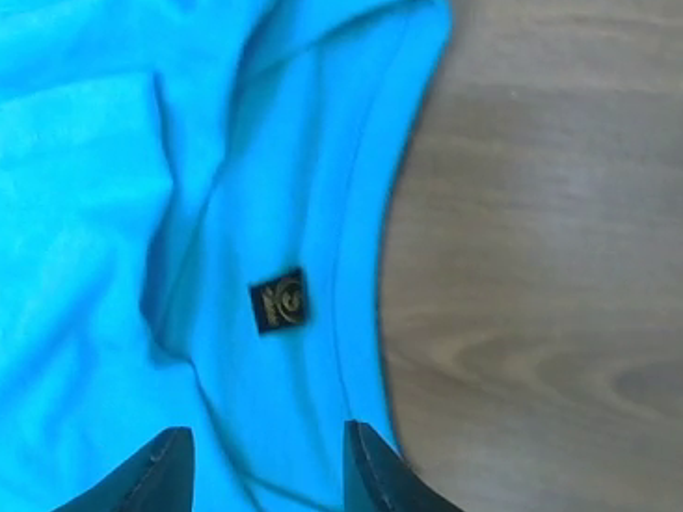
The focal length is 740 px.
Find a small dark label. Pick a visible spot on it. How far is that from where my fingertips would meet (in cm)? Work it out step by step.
Where the fingertips would meet: pixel (266, 441), depth ≈ 14.9 cm
Small dark label: pixel (278, 302), depth ≈ 21.9 cm
Ahead = object depth - fingertip depth = 21.9 - 14.9 = 7.0 cm
Right of the fingertips ≈ 0.1 cm
Down from the fingertips ≈ -3.2 cm
Straight-line distance = sqrt(ahead^2 + right^2 + down^2) = sqrt(7.0^2 + 0.1^2 + (-3.2)^2) = 7.7 cm
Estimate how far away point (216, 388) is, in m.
0.235
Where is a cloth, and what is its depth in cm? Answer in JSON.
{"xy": [17, 136], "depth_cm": 22.2}
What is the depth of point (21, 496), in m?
0.249
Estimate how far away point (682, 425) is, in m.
0.209
